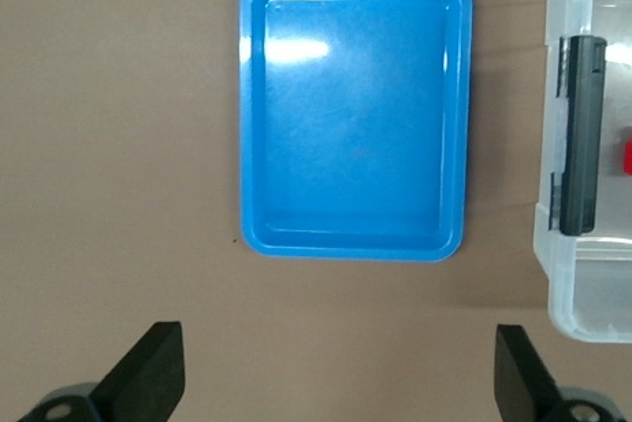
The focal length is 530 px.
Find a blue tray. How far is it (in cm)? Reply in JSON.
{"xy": [357, 59], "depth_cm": 63.5}
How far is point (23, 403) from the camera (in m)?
0.70
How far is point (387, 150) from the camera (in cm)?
64.8
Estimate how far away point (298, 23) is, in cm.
63.1
